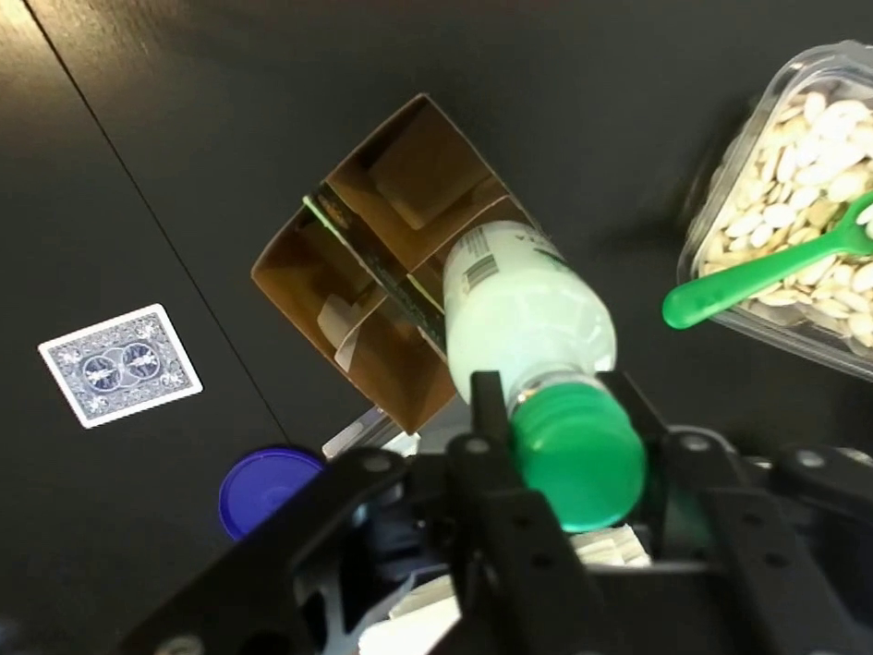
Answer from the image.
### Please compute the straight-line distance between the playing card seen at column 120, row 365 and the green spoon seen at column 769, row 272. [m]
0.398 m

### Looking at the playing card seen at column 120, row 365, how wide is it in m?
0.065 m

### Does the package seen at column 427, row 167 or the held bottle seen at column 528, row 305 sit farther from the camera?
The package

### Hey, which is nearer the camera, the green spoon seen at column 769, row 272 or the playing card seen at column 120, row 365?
The green spoon

